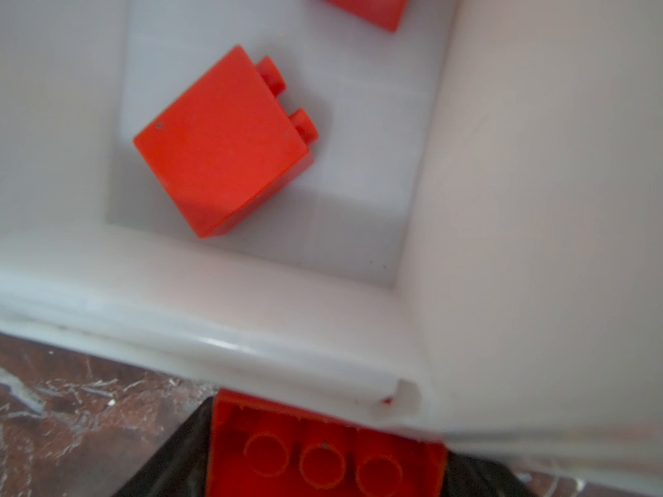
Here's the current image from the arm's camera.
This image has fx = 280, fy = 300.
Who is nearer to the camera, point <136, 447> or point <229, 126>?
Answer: point <229, 126>
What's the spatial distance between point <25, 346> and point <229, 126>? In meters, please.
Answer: 0.113
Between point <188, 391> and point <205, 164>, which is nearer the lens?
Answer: point <205, 164>
